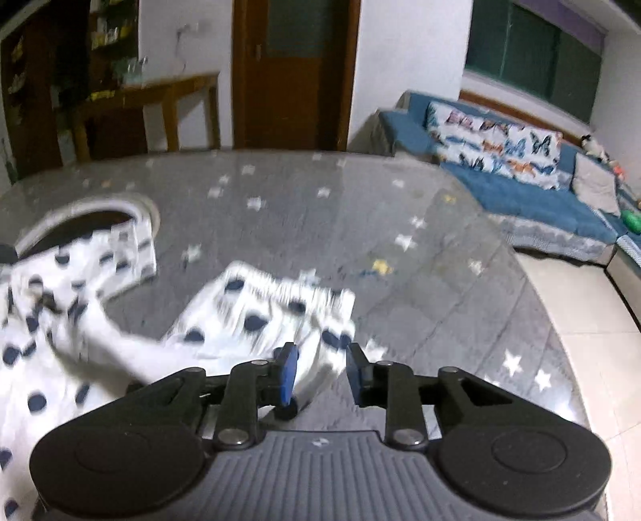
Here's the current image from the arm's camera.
### Please report the distance between the lens and the point at 483,53.
a) 6 feet
b) 3 feet
a

### How distant is the point at 446,118 from the point at 317,76?
a) 3 feet
b) 2 feet
c) 16 feet
d) 8 feet
a

### Range to the point at 442,42?
a) 5 feet
b) 3 feet
a

### distance camera the point at 424,249
Use feet. A rough figure will do.
1 foot

### What distance is the point at 446,118 from the camera at?
a) 8 feet
b) 2 feet
c) 5 feet
d) 3 feet
c

### Camera-to-point at 538,126 range?
a) 23 feet
b) 5 feet
c) 2 feet
d) 11 feet
b

### The point at 483,53 to the point at 424,249, how far?
a) 3 feet
b) 9 feet
c) 2 feet
d) 5 feet
b

### Tell me if the point at 271,138 is nearer to the camera than 10 feet.
a) Yes
b) No
a

